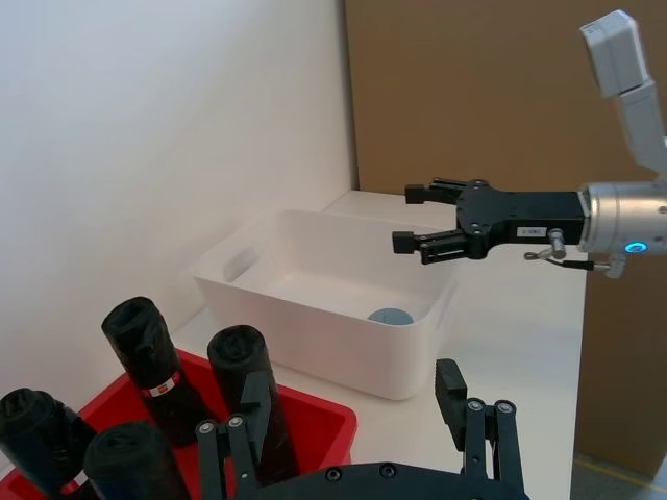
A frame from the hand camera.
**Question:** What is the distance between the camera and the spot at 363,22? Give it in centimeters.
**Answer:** around 77.5 cm

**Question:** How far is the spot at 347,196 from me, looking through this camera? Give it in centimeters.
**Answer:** around 92.1 cm

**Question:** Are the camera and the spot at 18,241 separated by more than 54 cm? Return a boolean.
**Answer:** false

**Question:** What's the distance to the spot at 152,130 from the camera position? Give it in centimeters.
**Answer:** around 49.6 cm

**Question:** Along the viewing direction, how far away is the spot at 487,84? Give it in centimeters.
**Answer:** around 71.6 cm

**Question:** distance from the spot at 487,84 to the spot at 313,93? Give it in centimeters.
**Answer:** around 31.4 cm

